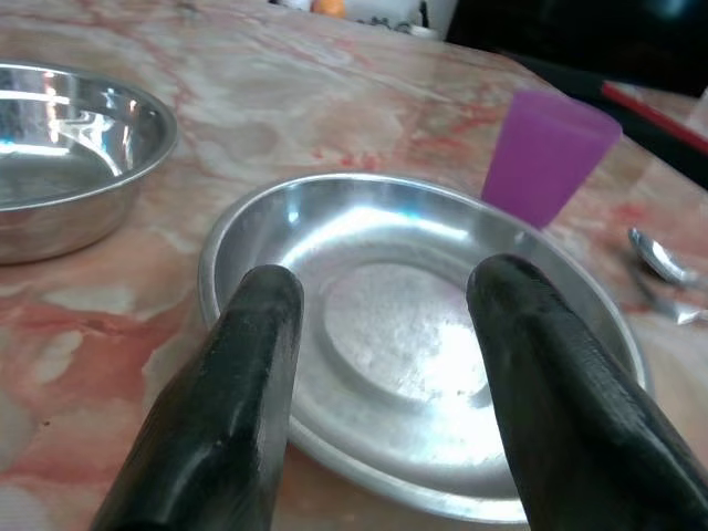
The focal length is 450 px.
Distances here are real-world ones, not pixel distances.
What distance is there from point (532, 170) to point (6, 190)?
28.9cm

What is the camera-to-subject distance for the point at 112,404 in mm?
161

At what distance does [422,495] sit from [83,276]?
17.3 centimetres

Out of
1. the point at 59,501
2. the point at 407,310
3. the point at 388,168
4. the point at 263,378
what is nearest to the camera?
the point at 263,378

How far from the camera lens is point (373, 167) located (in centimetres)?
35.7

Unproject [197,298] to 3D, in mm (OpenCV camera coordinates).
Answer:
(-75, 14, 208)

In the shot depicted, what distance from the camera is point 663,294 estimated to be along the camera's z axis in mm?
305

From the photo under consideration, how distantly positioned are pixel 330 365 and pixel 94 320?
3.95 inches

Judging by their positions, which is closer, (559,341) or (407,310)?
(559,341)

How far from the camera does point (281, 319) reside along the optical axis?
0.08 meters

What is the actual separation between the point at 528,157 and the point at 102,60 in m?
0.39

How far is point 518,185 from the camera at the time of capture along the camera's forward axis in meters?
0.29

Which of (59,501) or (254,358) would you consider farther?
(59,501)

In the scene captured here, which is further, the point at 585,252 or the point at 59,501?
the point at 585,252

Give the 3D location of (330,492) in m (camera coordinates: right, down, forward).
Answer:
(-0.010, 0.076, 0.152)

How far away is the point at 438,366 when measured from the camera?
8.07 inches

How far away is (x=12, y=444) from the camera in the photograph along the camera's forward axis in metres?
0.14

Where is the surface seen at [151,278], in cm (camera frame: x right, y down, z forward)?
(-9.8, 0.5, 21.1)

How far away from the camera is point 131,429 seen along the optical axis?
15.6 centimetres

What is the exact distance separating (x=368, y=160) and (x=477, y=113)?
24.5 cm

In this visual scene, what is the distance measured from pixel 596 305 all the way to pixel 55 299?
0.25m

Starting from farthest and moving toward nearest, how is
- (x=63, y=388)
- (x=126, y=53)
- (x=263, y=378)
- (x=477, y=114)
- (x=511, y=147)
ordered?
(x=477, y=114) → (x=126, y=53) → (x=511, y=147) → (x=63, y=388) → (x=263, y=378)

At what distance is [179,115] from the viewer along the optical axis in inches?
13.86
